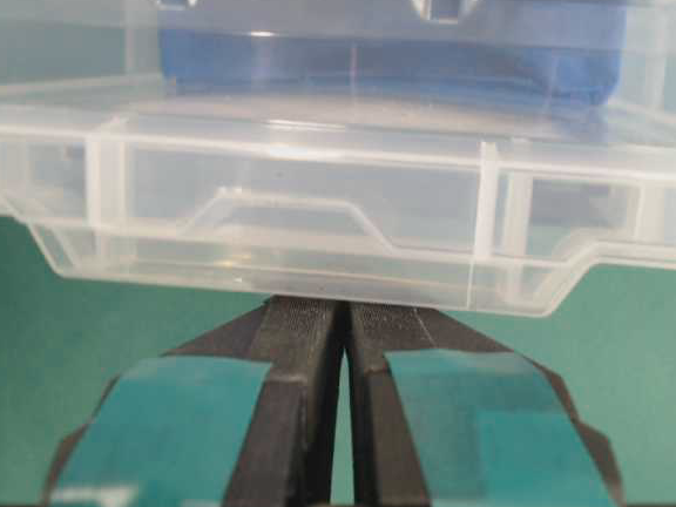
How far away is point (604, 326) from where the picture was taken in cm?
28.6

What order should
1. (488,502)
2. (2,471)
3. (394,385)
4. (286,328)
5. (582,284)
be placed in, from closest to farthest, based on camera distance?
1. (488,502)
2. (394,385)
3. (286,328)
4. (582,284)
5. (2,471)

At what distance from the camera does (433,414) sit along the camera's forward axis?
0.077 meters

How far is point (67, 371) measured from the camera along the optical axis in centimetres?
31.9

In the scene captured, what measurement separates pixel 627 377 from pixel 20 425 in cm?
25.6

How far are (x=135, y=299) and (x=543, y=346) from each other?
165 mm

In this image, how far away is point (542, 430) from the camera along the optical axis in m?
0.073

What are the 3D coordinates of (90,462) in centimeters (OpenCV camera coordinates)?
(-2.2, 1.9, 6.7)

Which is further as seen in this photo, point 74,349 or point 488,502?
point 74,349

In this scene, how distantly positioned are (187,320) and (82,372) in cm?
5.3

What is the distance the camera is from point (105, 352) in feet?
1.033

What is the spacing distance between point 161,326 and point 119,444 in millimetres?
246

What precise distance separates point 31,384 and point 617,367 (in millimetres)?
244

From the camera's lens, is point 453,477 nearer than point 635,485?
Yes

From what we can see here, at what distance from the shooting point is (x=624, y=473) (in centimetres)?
29.9

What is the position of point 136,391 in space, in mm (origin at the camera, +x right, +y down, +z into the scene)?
(-21, 14, 78)

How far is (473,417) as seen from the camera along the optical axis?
76 millimetres

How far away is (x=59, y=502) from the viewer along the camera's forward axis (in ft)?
0.206

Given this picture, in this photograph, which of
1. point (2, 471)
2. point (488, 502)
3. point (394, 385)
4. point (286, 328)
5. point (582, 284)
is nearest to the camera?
point (488, 502)

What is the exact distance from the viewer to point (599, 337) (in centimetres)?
28.8

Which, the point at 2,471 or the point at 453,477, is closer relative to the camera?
the point at 453,477

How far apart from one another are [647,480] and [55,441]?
249mm

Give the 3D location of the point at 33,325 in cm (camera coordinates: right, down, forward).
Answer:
(-12.9, 3.1, 31.6)
